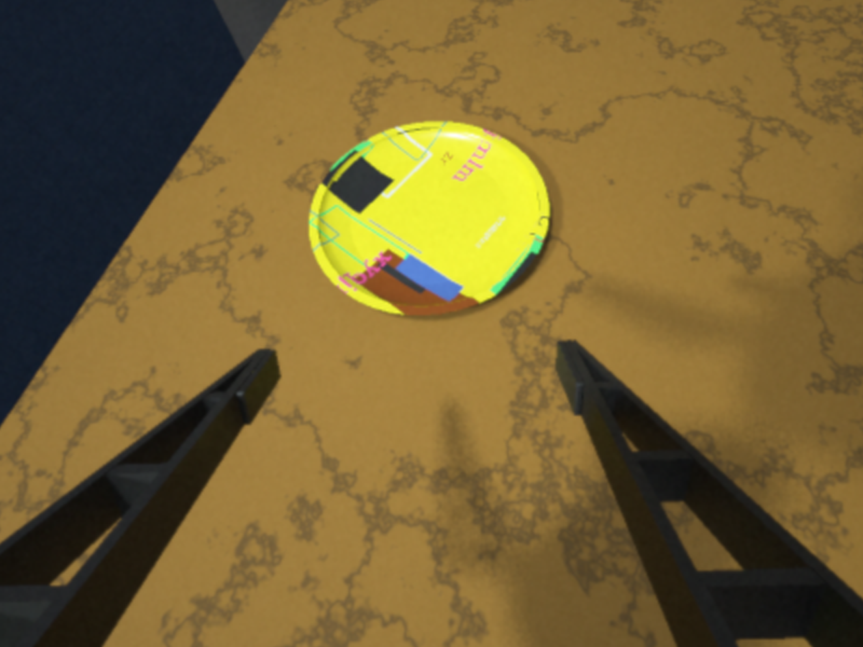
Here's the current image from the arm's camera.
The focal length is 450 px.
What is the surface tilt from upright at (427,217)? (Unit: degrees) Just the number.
90

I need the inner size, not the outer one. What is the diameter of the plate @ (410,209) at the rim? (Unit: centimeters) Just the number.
12.2

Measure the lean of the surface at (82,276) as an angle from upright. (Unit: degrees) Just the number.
0

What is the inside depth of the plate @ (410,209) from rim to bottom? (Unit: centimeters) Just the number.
0.8

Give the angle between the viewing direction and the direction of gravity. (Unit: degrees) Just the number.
25

